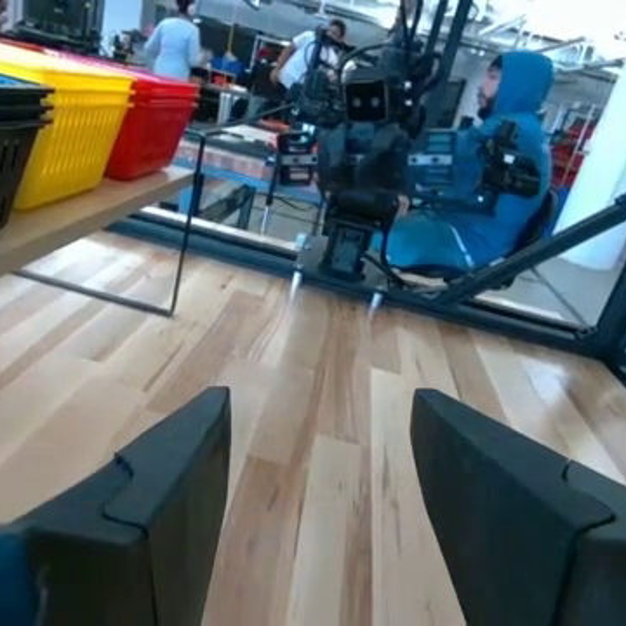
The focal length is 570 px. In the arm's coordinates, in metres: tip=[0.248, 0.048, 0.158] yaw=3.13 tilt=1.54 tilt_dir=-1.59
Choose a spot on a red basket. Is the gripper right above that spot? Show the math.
Red basket: pixel (155, 124)
Going straight down, the gripper lands: below the picture
Gap right in the picture ≈ -0.109 m
Gap up in the picture ≈ 0.340 m
Picture right, in the arm's axes = (cos(yaw), sin(yaw)) = (cos(3.13), sin(3.13)) = (-1.000, 0.012)
Picture up, in the arm's axes = (-sin(yaw), cos(yaw)) = (-0.012, -1.000)
Move = gap right * picture right + gap up * picture up = -0.109 * (-1.000, 0.012) + 0.340 * (-0.012, -1.000) = (0.105, -0.341) m
New position = tip + move = (0.248, 0.048) + (0.105, -0.341) = (0.353, -0.293) m
Length of the move = sqrt(0.105^2 + (-0.341)^2) = 0.357 m
Lined up (within 0.02 m)? 0.357 >= 0.02, so no
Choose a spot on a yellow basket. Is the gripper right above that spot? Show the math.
Yellow basket: pixel (89, 98)
Going straight down, the gripper lands: below the picture
Gap right in the picture ≈ -0.125 m
Gap up in the picture ≈ 0.232 m
Picture right, in the arm's axes = (cos(yaw), sin(yaw)) = (cos(3.13), sin(3.13)) = (-1.000, 0.012)
Picture up, in the arm's axes = (-sin(yaw), cos(yaw)) = (-0.012, -1.000)
Move = gap right * picture right + gap up * picture up = -0.125 * (-1.000, 0.012) + 0.232 * (-0.012, -1.000) = (0.122, -0.234) m
New position = tip + move = (0.248, 0.048) + (0.122, -0.234) = (0.370, -0.186) m
Length of the move = sqrt(0.122^2 + (-0.234)^2) = 0.264 m
Lined up (within 0.02 m)? 0.264 >= 0.02, so no
